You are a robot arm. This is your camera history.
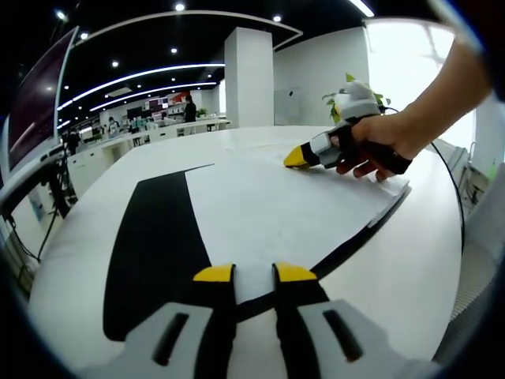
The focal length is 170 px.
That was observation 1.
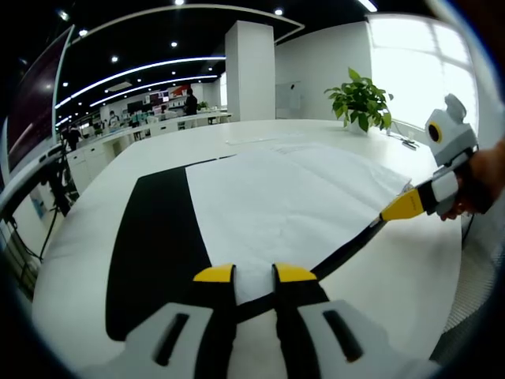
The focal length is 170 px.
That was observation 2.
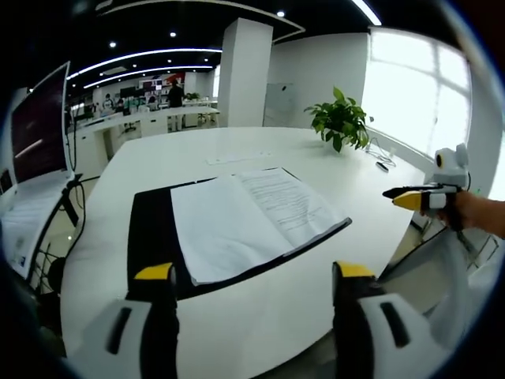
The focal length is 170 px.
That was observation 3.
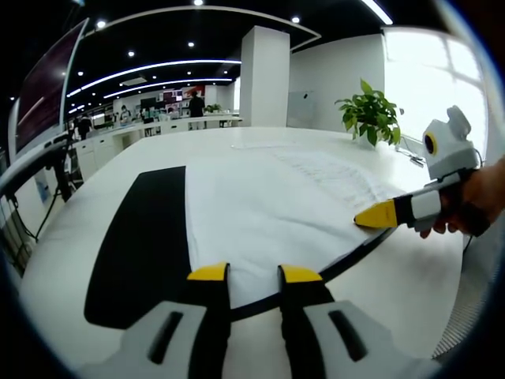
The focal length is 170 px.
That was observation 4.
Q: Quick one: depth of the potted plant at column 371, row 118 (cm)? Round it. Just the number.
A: 62
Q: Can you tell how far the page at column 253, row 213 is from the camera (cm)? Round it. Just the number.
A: 18
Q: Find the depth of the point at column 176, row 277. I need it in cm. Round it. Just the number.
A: 11
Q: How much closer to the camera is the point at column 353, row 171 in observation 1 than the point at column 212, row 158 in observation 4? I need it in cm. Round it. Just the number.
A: 14
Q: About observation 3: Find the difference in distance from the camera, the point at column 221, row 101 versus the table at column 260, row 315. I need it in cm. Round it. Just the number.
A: 254
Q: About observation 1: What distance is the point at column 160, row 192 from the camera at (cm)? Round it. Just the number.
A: 25
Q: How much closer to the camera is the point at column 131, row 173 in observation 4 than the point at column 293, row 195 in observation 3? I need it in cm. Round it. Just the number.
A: 12
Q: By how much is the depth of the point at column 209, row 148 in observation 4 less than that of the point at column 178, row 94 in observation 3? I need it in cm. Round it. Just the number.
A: 305
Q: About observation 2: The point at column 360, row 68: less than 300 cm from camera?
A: Yes.
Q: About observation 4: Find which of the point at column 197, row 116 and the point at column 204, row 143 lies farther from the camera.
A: point at column 197, row 116
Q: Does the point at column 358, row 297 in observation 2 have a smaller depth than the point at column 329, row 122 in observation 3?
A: Yes.
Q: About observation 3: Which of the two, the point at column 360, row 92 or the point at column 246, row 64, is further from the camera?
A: point at column 246, row 64
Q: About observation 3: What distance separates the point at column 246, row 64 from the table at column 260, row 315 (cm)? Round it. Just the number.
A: 313
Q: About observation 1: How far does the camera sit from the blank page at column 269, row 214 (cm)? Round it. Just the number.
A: 18
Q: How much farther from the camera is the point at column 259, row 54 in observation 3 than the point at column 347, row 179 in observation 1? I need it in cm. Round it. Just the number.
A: 200
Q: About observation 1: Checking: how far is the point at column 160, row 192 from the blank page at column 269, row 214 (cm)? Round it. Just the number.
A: 19
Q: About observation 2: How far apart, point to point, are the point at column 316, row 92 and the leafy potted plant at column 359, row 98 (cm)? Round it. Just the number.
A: 238
